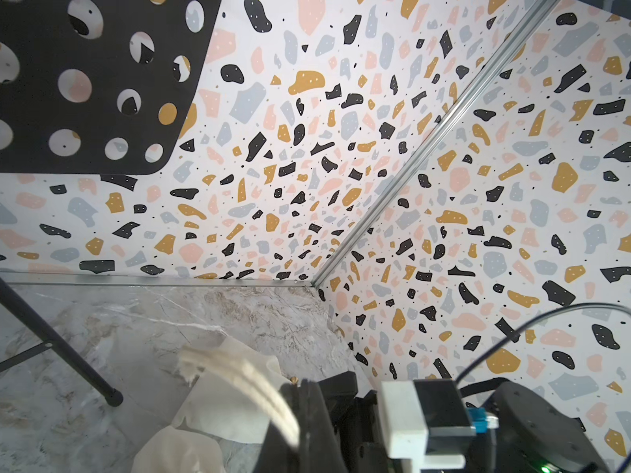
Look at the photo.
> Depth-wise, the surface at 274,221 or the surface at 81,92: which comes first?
The surface at 81,92
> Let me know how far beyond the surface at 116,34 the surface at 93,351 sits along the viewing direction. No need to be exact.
Roughly 20 cm
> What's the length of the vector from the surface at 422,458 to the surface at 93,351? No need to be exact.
Roughly 49 cm
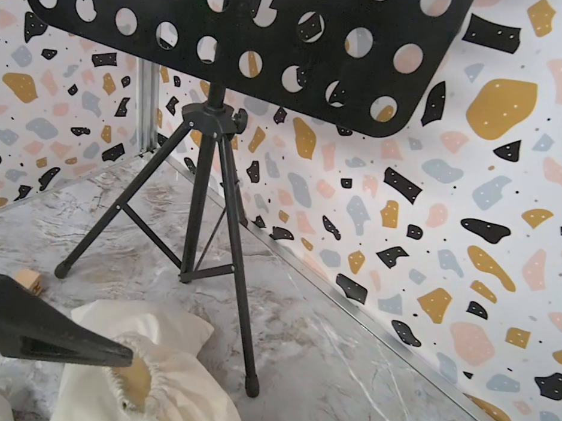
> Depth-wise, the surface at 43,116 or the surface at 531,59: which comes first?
The surface at 531,59
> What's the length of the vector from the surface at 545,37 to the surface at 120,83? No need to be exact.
Roughly 66 cm
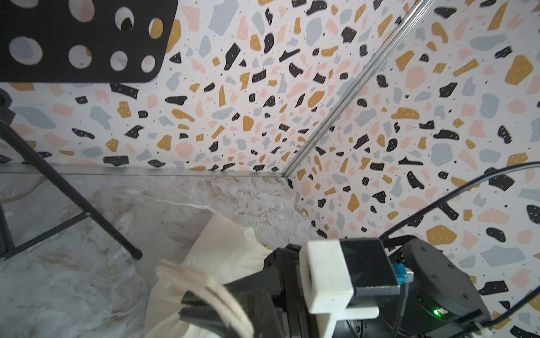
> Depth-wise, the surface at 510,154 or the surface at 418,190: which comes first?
The surface at 510,154
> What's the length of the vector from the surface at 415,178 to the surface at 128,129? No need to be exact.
Roughly 82 cm
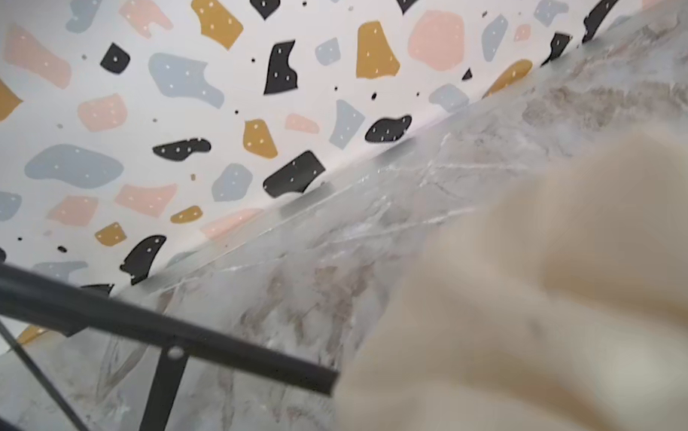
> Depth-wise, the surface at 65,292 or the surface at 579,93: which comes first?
The surface at 65,292
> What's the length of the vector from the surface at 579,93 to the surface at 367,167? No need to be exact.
Roughly 21 cm
